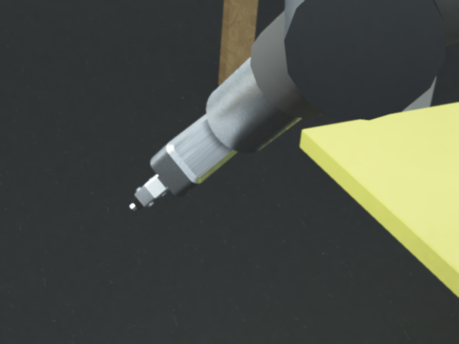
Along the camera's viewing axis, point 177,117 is 241.7cm out.
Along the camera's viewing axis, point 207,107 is 59.5cm out.
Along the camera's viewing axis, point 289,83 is 51.3cm out.
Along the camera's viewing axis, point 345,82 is 46.7cm out.
